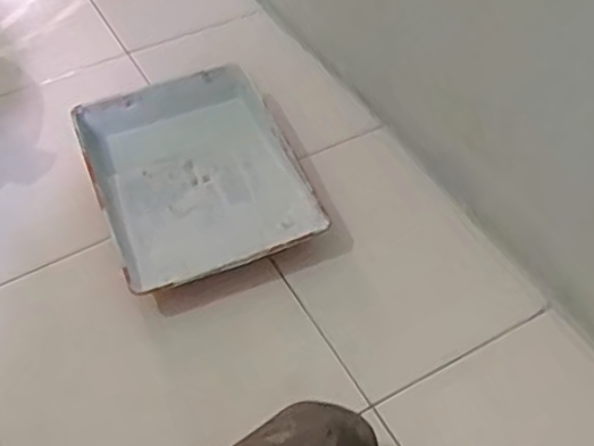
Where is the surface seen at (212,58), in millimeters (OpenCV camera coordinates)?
(-152, -298, 1269)

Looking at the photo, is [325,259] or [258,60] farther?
[258,60]

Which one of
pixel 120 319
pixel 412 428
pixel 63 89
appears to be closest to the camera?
pixel 412 428

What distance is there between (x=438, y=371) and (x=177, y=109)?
0.56 metres

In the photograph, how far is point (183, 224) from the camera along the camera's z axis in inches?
38.71

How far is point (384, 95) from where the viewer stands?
3.801ft

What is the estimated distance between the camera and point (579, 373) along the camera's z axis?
0.85m

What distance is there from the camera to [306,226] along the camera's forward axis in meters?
0.92

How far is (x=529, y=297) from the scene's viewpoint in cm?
90.5

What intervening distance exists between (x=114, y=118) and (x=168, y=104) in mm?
87

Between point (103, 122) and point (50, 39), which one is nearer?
point (103, 122)

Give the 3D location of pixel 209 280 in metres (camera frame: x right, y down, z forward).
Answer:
(-0.113, 0.074, 0.902)

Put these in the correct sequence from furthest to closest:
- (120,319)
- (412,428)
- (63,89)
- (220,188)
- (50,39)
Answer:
(50,39) > (63,89) > (220,188) > (120,319) > (412,428)

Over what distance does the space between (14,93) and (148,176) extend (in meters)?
0.33

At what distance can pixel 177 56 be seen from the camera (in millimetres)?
1286

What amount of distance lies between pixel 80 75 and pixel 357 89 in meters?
0.48

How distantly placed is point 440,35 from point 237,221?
455 millimetres

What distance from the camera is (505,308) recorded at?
89.3cm

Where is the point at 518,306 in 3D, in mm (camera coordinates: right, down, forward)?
(283, 107, 895)

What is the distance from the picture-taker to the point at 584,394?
2.757ft

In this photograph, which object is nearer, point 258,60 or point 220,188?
point 220,188

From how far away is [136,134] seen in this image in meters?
1.11

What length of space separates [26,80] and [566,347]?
0.94 m
